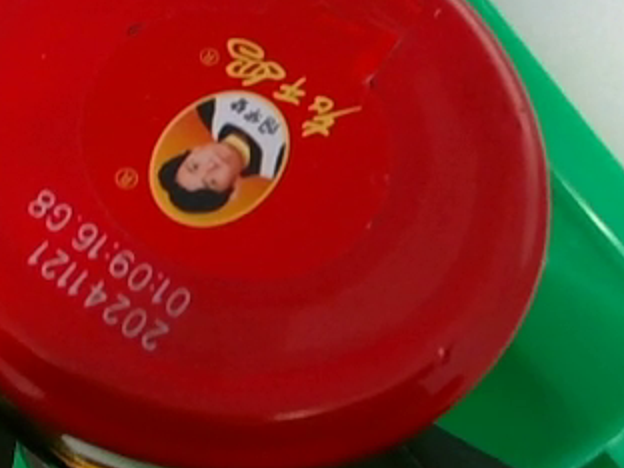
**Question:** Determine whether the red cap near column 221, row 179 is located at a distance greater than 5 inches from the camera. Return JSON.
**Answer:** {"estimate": false}

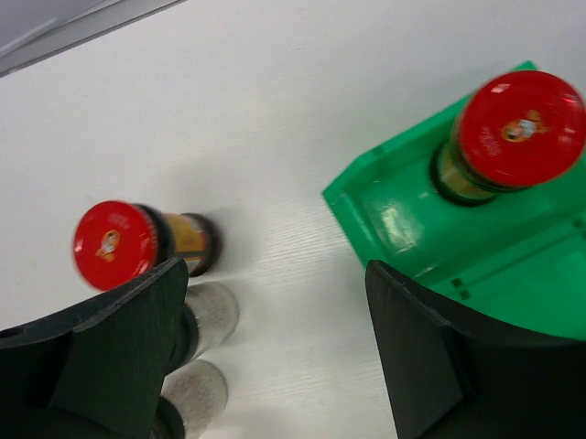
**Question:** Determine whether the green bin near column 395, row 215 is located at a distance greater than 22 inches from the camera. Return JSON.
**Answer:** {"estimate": false}

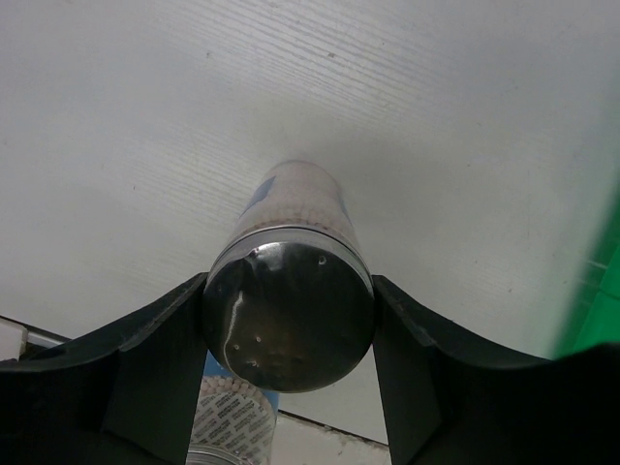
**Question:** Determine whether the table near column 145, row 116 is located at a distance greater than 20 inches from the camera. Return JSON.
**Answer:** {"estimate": false}

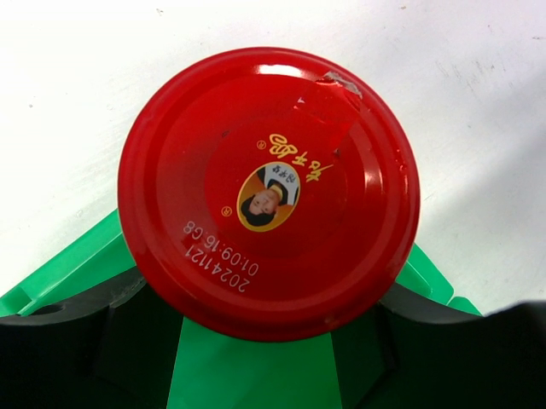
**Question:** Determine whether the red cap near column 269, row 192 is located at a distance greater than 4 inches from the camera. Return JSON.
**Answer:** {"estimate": false}

